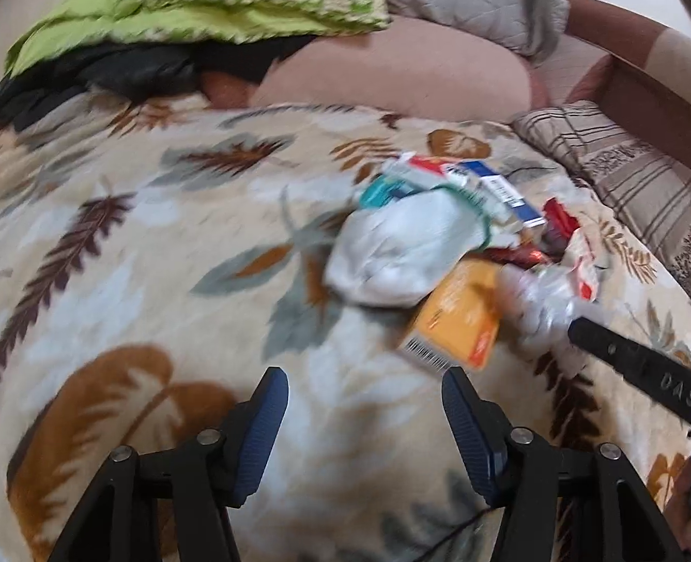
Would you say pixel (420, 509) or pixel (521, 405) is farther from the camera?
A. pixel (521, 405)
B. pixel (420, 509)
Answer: A. pixel (521, 405)
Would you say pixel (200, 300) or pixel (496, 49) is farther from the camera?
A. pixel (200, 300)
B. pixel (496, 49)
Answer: B. pixel (496, 49)
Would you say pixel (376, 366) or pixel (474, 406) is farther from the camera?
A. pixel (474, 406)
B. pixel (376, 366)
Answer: B. pixel (376, 366)
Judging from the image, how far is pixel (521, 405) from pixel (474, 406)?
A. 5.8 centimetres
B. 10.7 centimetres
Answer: B. 10.7 centimetres
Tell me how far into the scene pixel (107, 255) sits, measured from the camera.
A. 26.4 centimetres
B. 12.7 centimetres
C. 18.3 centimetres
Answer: C. 18.3 centimetres
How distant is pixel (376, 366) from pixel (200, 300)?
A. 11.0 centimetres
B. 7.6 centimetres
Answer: A. 11.0 centimetres
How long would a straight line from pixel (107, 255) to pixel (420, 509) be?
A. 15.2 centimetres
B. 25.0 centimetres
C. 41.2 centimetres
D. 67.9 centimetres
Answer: B. 25.0 centimetres
